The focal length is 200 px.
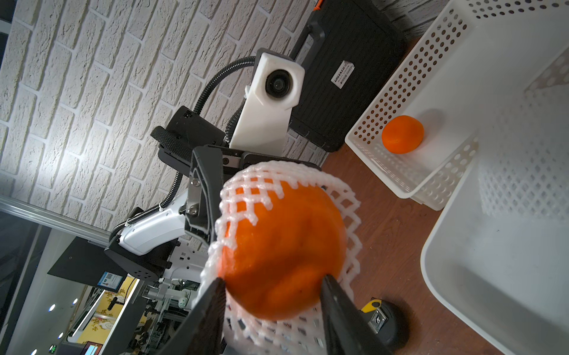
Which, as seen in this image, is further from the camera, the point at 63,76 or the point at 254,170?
the point at 63,76

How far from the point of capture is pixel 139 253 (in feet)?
1.282

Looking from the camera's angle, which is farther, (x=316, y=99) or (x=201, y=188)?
(x=316, y=99)

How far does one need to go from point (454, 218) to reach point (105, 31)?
0.885m

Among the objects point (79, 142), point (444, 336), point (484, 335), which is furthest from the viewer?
point (79, 142)

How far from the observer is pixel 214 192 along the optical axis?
0.432ft

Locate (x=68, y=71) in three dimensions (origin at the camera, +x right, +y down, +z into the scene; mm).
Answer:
(-591, -275, 570)

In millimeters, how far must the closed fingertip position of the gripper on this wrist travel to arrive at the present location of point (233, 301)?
20

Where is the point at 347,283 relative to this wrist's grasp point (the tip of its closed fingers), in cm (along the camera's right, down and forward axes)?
(3.4, -0.2, 0.1)

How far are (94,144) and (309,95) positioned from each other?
0.691 meters

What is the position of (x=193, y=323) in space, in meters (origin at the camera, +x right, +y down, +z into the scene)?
(-0.027, 0.046, 0.066)

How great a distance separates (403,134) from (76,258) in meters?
1.088

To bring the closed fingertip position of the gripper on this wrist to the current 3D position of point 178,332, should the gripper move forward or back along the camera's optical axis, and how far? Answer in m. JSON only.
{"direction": "back", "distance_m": 0.031}

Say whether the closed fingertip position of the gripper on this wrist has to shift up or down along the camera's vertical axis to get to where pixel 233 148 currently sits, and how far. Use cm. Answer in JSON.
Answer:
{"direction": "up", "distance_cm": 7.4}

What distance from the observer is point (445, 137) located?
370 millimetres

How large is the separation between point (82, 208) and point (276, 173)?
892 millimetres

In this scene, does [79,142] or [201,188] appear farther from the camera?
[79,142]

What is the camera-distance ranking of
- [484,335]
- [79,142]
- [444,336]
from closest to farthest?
[484,335], [444,336], [79,142]

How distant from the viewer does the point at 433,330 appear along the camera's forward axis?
0.277 m

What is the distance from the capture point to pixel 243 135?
18.4 cm

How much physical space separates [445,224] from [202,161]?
1.025 ft

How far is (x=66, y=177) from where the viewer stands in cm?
65.0

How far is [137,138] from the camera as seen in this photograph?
65.3cm

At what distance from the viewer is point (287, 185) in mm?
96

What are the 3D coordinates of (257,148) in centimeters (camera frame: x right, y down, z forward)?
(-1.6, -2.3, 19.1)

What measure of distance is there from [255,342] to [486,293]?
319 mm

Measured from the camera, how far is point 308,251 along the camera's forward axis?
0.089m
